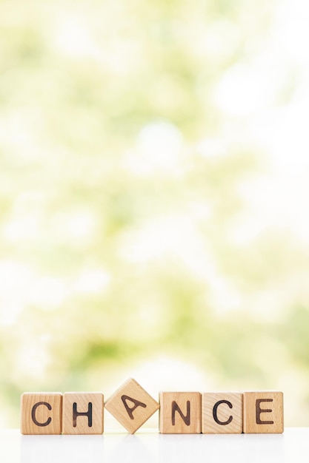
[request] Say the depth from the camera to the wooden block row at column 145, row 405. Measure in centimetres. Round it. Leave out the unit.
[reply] 58
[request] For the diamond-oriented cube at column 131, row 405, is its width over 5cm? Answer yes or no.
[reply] No.
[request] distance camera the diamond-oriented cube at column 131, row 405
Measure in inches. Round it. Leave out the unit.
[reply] 23
